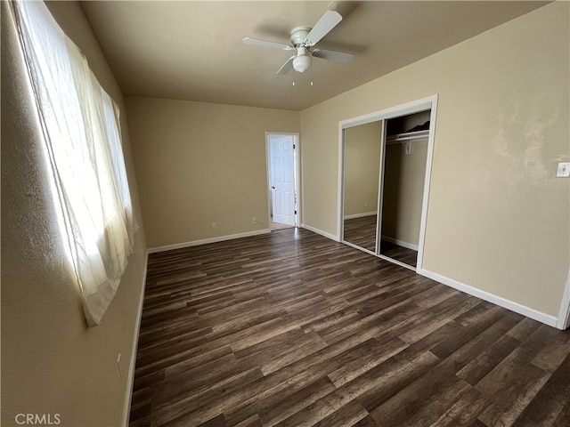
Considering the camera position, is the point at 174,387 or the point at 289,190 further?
the point at 289,190

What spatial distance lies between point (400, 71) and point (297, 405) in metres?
3.52

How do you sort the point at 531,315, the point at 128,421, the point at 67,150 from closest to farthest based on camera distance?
the point at 67,150
the point at 128,421
the point at 531,315

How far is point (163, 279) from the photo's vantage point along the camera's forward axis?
3.00 meters

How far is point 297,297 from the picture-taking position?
2510 mm

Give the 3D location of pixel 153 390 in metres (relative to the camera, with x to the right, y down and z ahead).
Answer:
(-0.87, 1.17, 1.51)

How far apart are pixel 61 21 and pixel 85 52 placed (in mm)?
422

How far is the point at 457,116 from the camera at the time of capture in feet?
7.75

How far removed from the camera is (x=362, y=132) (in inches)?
166

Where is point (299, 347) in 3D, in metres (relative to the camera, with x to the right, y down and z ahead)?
(0.12, 1.07, 1.82)

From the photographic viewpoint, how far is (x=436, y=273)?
2.75 meters

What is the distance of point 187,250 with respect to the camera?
160 inches

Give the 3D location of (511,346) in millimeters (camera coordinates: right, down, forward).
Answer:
(1767, 1038, 1778)

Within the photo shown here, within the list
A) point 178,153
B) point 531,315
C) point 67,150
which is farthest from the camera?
point 178,153

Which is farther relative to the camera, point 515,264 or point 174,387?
point 515,264

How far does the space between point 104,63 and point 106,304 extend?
2.42 m

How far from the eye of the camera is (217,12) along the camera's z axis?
170cm

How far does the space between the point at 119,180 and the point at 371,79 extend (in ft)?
10.8

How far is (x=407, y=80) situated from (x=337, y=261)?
2.52 metres

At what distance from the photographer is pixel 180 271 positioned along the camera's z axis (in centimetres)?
322

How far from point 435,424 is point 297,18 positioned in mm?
2865

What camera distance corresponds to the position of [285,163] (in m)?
5.25
